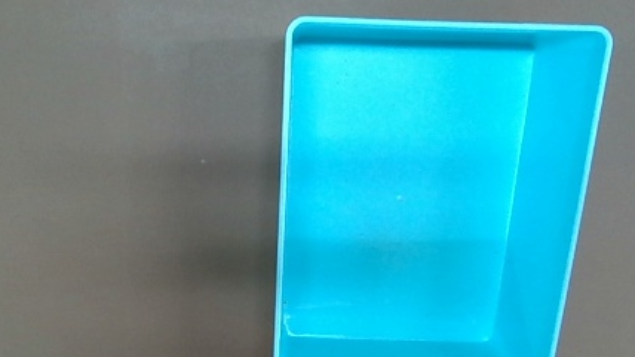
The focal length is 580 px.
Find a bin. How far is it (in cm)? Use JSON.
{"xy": [555, 225], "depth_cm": 48.4}
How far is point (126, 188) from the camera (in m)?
0.553
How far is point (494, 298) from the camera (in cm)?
57.9
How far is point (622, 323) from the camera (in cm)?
58.6
